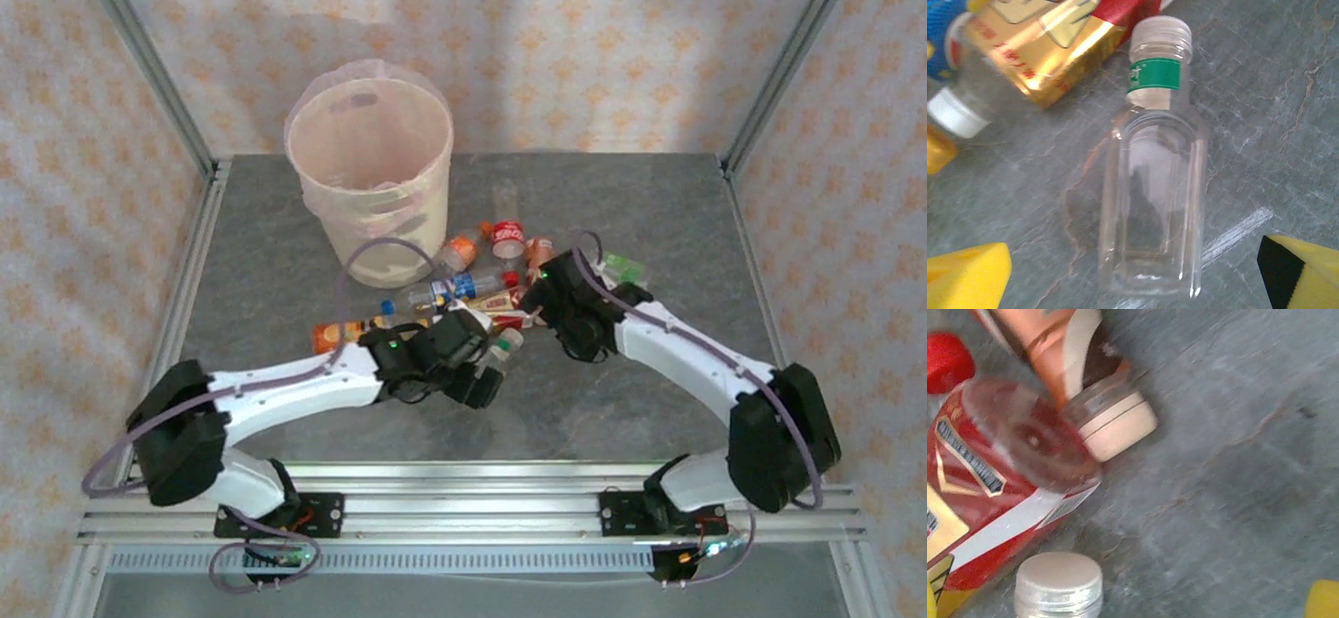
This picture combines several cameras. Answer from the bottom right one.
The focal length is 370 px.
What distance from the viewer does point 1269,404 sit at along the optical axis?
0.161m

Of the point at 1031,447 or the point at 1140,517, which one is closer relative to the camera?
the point at 1031,447

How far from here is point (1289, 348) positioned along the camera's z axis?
0.156 m

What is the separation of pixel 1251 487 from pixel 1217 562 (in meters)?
0.039

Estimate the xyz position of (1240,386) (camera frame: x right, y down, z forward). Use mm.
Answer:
(47, -34, 165)

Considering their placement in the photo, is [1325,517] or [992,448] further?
[1325,517]

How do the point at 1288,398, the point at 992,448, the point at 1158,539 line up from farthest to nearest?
the point at 1158,539 → the point at 1288,398 → the point at 992,448

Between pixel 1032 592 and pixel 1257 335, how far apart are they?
0.147 meters

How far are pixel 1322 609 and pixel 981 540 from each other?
4.74 inches

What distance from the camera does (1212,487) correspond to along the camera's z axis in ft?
0.572

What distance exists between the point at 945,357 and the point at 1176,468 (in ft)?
0.398

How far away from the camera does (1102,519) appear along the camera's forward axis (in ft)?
0.644

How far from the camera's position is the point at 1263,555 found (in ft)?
0.557

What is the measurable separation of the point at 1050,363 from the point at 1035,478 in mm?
48

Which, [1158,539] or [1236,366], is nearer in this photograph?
[1236,366]

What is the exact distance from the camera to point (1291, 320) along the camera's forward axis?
0.506 feet

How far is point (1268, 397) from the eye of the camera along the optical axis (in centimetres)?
16.1

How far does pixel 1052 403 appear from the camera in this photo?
0.162 m

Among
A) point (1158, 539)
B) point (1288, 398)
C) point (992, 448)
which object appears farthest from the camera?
point (1158, 539)

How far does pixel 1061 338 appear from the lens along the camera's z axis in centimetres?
14.8

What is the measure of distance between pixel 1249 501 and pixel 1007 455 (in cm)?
10.6

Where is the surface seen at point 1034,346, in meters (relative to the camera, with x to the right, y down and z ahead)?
(-0.040, -0.047, 0.149)

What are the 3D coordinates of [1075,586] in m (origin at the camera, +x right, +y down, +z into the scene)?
(-0.025, 0.054, 0.165)
